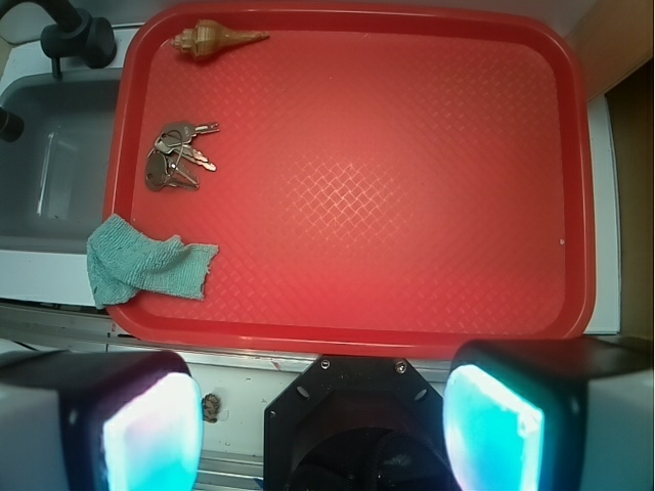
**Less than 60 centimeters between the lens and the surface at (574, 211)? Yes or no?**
yes

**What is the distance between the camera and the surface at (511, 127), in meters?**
around 0.295 meters

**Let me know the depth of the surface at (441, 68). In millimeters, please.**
around 302 millimeters

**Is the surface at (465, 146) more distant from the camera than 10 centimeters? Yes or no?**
yes

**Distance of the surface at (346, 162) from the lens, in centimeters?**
around 29.8 centimeters

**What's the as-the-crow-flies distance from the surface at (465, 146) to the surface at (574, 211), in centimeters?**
around 11.2 centimeters

